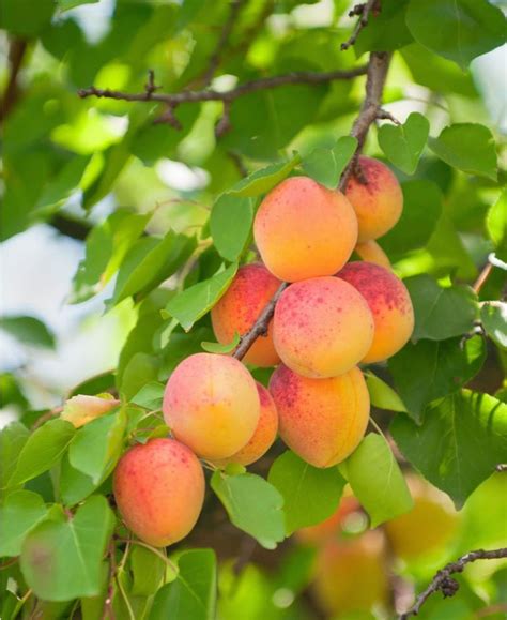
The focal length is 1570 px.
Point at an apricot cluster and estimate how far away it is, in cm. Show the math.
Position in the image: (291, 341)
Edges: (150, 543), (397, 183)
Apparent size = sqrt((397 - 150)**2 + (543 - 183)**2) = 437 px
True size ~ 20.1 cm
Depth = focal length * true size / apparent size = 1570 * 20.1 / 437 = 72.2 cm
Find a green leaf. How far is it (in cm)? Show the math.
Position in the image: (68, 553)
Edges: (35, 594), (108, 504)
Apparent size = sqrt((108 - 35)**2 + (594 - 504)**2) = 116 px
True size ~ 4.8 cm
Depth = focal length * true size / apparent size = 1570 * 4.8 / 116 = 65.0 cm
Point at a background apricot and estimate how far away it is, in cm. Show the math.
Position in the image: (159, 490)
Edges: (156, 439), (163, 546)
Apparent size = sqrt((163 - 156)**2 + (546 - 439)**2) = 107 px
True size ~ 4.7 cm
Depth = focal length * true size / apparent size = 1570 * 4.7 / 107 = 69.0 cm
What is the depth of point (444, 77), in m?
1.010
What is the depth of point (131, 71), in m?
1.058
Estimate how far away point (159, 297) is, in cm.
89.6
